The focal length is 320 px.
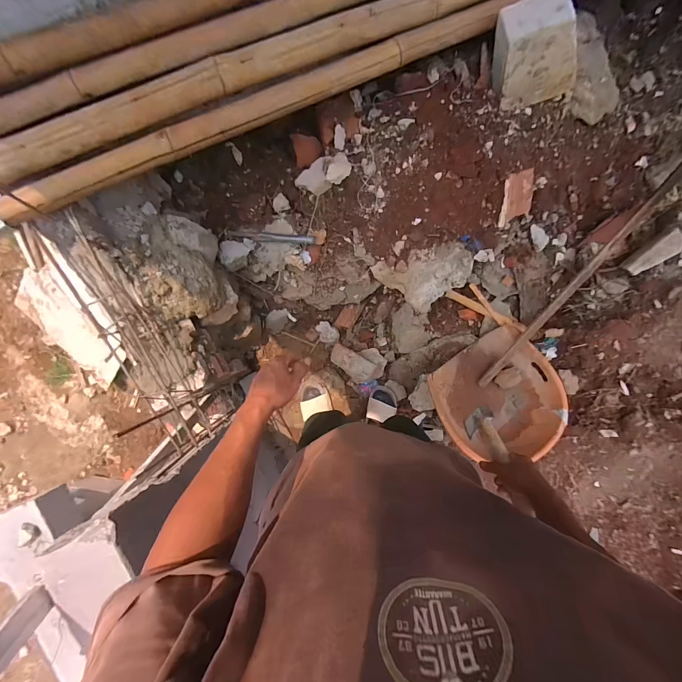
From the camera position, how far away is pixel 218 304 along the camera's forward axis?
0.934 metres

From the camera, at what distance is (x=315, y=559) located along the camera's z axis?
254mm

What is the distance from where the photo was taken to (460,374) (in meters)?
1.128

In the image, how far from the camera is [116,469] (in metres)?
1.391

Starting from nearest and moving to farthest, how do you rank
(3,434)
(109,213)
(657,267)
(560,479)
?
(109,213) < (657,267) < (560,479) < (3,434)

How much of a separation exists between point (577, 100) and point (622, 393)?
2.986ft

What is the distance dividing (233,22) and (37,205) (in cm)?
53.0

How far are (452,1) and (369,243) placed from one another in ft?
1.824

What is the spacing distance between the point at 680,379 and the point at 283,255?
134.5cm

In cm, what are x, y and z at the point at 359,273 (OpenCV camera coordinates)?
(6.0, -22.3, 105.2)

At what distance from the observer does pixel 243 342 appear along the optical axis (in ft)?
3.898

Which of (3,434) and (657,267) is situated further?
(3,434)

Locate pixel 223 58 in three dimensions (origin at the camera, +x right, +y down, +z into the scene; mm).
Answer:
(-234, -563, 633)

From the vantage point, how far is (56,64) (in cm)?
57.2

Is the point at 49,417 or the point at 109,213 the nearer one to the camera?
the point at 109,213

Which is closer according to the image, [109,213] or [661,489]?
[109,213]

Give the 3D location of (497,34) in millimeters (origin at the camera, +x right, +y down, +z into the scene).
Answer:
(362, -710, 737)

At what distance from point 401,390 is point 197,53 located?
1088 millimetres

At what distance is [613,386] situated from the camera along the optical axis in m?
1.086

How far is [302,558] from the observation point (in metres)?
0.260

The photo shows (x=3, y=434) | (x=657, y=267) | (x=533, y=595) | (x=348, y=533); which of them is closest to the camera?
(x=533, y=595)

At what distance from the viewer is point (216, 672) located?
17.5 centimetres

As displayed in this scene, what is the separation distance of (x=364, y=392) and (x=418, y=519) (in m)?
0.948
